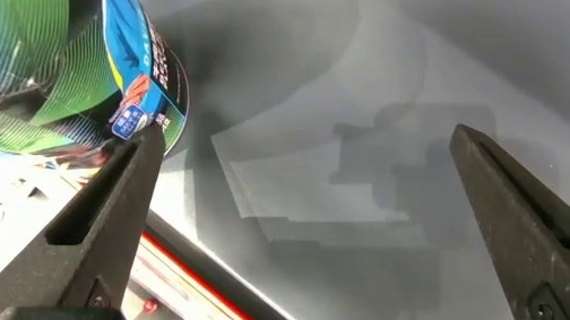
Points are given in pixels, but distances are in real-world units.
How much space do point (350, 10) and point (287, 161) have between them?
0.08 meters

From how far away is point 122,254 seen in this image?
0.09 metres

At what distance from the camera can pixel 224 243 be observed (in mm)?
147

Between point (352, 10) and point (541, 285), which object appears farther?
point (352, 10)

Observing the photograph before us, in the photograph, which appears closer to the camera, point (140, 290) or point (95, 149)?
point (95, 149)

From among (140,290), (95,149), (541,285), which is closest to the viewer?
(541,285)

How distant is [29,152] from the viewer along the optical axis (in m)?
0.10

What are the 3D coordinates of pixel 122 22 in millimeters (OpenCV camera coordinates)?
(-42, -36, 96)

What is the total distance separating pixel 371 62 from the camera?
0.545 ft

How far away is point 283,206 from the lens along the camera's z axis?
15.1cm

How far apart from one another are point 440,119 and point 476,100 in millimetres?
19

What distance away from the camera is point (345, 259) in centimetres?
14.8

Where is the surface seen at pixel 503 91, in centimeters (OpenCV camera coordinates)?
(9.7, -3.1, 16.7)

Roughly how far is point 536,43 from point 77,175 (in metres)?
0.20

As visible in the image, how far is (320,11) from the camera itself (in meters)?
0.17

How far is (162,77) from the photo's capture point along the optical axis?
12.6 cm

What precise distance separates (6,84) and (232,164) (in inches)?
3.51

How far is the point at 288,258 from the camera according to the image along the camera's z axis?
0.482 feet

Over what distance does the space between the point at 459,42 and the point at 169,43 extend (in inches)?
5.17

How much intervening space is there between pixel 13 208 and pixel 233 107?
0.10 metres

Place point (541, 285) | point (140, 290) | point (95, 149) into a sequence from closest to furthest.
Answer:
point (541, 285), point (95, 149), point (140, 290)

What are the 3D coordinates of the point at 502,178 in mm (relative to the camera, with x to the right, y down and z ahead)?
(57, 5, 98)
